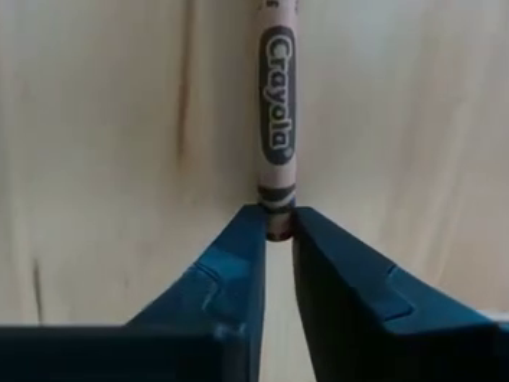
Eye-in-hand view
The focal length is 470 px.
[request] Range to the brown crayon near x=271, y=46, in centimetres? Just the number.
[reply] 9.3
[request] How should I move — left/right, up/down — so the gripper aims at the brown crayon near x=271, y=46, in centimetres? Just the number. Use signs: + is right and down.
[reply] (-0.5, -4.3)
